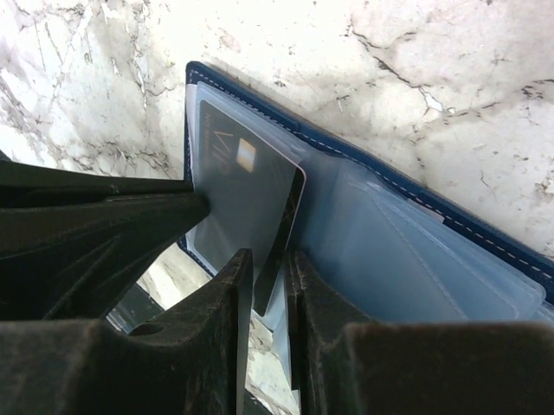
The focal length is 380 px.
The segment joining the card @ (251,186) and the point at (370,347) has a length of 121 millimetres.
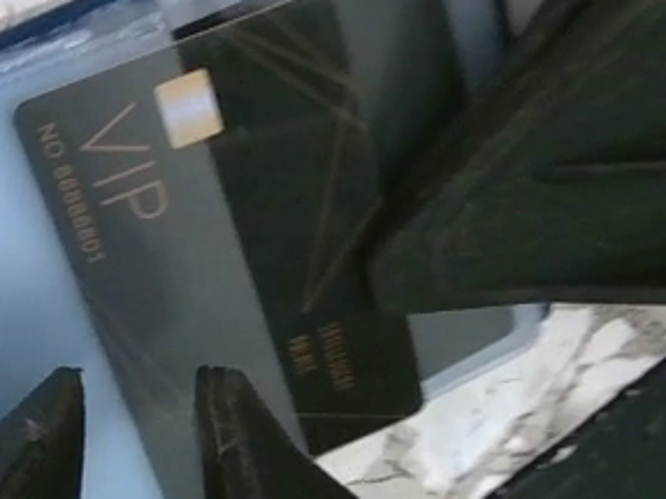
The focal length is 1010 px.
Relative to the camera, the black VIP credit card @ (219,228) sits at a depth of 170 millimetres.
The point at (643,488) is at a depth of 289 millimetres.
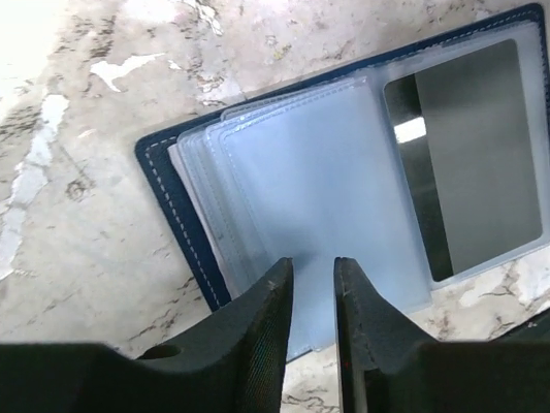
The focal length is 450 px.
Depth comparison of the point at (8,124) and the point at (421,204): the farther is the point at (421,204).
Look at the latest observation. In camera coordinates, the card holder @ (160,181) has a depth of 153 millimetres.
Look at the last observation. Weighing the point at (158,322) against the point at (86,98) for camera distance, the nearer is the point at (86,98).
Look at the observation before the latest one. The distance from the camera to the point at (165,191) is 164 millimetres.
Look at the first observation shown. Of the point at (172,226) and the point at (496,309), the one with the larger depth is the point at (172,226).
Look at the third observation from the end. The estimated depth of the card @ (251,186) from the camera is 150 millimetres.
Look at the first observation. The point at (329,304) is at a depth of 88 millimetres.
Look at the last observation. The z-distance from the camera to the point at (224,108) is 152 millimetres.
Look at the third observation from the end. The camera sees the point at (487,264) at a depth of 99 millimetres.
